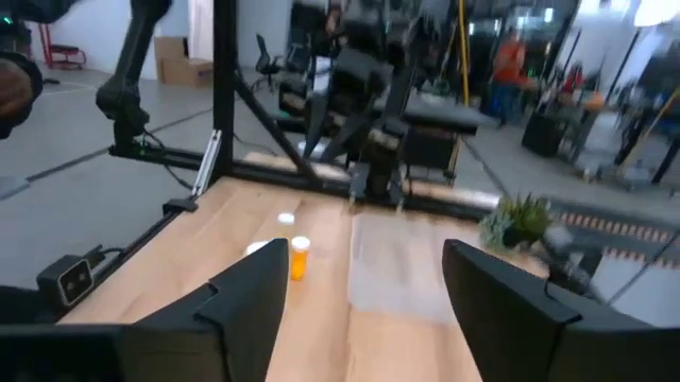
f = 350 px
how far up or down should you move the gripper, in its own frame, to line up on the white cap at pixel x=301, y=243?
7.4 in down
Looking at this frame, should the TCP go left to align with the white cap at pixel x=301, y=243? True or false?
true
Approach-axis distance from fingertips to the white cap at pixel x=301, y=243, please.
approximately 13.5 in
